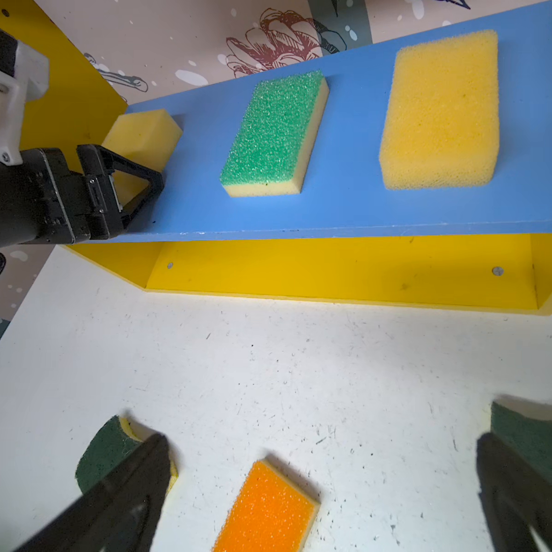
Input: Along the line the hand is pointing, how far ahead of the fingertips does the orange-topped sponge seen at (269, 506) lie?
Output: 94 millimeters from the fingertips.
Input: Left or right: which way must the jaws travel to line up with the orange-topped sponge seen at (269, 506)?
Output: Going by the photo, left.
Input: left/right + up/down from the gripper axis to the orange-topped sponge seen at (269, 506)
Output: Shift 45 millimeters left and 207 millimeters down.
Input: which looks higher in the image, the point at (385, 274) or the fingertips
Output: In the image, the point at (385, 274) appears higher than the fingertips.
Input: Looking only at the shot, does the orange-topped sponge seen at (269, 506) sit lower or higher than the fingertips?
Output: In the shot, the orange-topped sponge seen at (269, 506) appears lower than the fingertips.
